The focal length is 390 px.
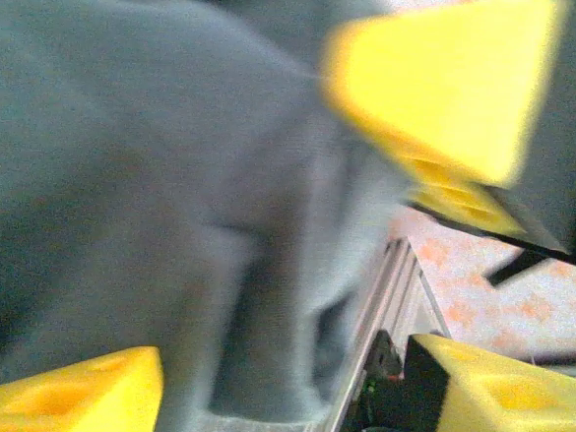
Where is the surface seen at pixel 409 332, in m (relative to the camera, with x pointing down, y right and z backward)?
(0.179, 0.187, -0.603)

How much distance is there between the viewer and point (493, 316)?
0.700 m

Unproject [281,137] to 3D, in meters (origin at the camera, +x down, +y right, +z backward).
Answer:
(-0.016, -0.001, -0.080)

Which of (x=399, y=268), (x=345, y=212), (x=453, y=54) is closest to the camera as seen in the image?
(x=453, y=54)

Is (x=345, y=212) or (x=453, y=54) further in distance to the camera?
(x=345, y=212)

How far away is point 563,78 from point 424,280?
686 millimetres

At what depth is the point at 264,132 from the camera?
0.080 meters

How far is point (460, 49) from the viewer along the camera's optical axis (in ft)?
0.225

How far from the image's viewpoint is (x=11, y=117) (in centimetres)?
7.6

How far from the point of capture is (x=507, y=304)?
2.226ft

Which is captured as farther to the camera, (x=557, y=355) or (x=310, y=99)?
(x=557, y=355)

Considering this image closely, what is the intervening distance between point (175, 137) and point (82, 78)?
0.073 ft

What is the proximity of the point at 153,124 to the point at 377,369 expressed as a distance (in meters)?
0.487

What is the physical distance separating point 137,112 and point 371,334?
495mm

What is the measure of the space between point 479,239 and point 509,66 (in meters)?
0.645

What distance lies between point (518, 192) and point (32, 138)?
0.321 ft

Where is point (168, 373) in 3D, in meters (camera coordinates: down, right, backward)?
(0.037, -0.028, -0.091)

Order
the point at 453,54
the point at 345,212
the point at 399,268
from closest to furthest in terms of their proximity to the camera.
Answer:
1. the point at 453,54
2. the point at 345,212
3. the point at 399,268

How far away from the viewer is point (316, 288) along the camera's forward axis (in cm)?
9.2

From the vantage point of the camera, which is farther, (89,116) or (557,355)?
(557,355)

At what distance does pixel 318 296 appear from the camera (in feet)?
0.309

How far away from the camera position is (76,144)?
0.078 meters

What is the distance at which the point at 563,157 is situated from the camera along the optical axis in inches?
3.17
